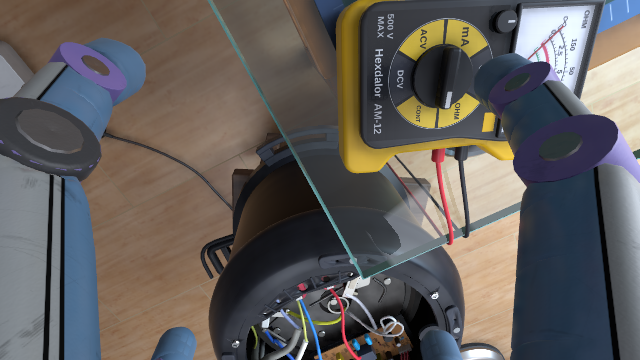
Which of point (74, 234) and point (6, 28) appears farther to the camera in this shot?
point (6, 28)

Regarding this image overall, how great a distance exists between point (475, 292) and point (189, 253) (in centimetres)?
91.4

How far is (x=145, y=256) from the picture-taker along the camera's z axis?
3.099 ft

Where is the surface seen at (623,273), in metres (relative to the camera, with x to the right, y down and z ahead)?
(0.048, 0.015, 0.052)

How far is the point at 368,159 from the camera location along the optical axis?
0.597ft

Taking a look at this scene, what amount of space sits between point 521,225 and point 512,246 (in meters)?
1.13

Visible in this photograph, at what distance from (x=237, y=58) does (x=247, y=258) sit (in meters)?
0.58

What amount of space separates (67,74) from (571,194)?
4.99 inches

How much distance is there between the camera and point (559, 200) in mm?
67

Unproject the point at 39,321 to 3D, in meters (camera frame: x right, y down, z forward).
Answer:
(-0.041, 0.021, 0.049)

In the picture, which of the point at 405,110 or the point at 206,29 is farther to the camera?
the point at 206,29

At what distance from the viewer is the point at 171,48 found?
29.17 inches

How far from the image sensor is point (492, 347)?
1192mm

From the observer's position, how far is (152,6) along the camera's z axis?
707 mm

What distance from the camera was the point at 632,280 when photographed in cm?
5.1

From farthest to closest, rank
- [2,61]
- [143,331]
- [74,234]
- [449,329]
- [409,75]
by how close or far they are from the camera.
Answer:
[143,331] → [2,61] → [449,329] → [409,75] → [74,234]

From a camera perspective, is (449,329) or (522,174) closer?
(522,174)

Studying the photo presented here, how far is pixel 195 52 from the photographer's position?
29.45 inches

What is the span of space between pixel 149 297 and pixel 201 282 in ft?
0.54

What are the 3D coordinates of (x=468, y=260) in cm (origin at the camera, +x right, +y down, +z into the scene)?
(46.6, 25.3, 104.4)

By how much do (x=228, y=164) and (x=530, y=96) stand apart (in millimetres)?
816

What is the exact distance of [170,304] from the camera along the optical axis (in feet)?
3.34

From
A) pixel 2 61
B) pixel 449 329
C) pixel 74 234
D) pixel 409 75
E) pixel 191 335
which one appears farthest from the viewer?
pixel 2 61
